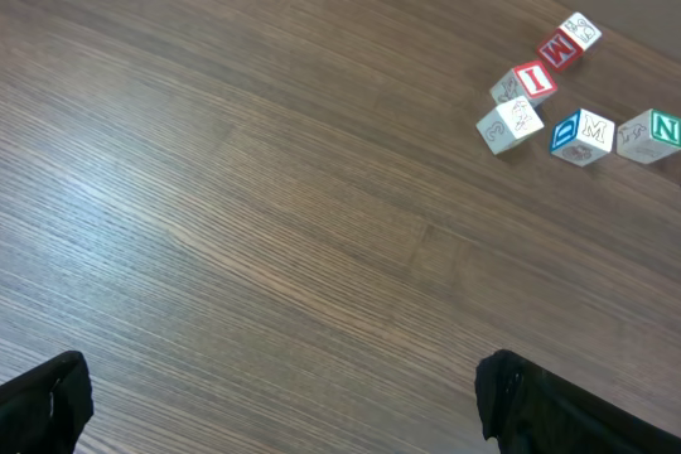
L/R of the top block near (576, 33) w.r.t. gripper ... right
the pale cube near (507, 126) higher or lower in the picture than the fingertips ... higher
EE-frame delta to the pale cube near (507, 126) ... right 165mm, up 5mm, forward 243mm
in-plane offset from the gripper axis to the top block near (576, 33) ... right 244mm, up 70mm
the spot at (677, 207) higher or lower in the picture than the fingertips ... higher
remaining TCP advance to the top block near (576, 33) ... 315mm
